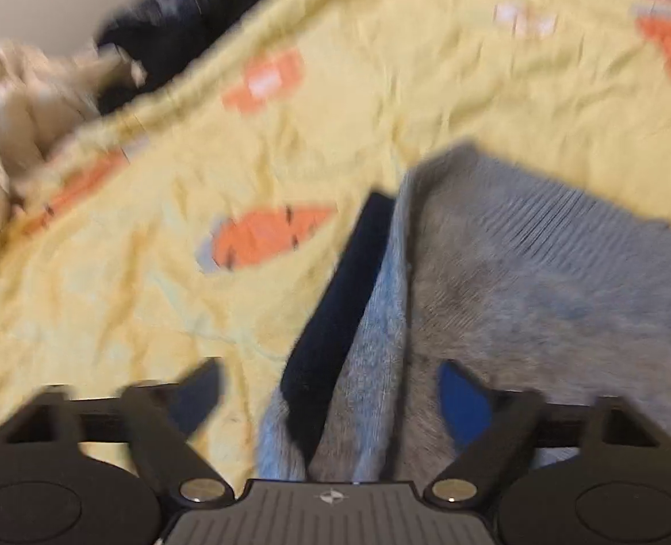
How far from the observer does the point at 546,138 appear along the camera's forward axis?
0.249 m

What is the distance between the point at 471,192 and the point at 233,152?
0.203m

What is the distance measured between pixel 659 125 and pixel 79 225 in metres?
0.501

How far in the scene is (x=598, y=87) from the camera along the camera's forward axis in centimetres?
25.5

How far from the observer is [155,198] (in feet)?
1.107

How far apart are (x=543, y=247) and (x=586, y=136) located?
0.350 ft

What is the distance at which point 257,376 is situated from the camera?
217 mm

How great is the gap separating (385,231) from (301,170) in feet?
0.337

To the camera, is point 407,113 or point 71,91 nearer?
point 407,113

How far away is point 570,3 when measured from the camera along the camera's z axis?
0.319 metres

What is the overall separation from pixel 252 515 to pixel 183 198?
309 mm

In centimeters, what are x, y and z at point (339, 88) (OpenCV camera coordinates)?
(0.4, -15.8, 34.4)

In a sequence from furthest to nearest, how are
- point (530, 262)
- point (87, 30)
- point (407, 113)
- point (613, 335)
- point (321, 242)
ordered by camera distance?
point (87, 30) > point (407, 113) > point (321, 242) > point (530, 262) > point (613, 335)

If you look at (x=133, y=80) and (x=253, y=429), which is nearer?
(x=253, y=429)

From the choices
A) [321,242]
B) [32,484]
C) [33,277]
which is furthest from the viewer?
[33,277]

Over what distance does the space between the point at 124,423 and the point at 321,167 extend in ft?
0.805

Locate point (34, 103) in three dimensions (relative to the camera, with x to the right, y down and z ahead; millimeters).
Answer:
(-445, -248, 480)

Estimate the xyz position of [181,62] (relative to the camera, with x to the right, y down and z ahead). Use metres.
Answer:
(-0.214, -0.290, 0.515)

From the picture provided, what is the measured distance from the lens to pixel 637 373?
151 millimetres

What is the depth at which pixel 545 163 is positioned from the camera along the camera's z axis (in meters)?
0.239

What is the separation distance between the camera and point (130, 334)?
259 mm

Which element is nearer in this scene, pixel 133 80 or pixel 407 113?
pixel 407 113

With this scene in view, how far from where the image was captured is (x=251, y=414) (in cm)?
20.6
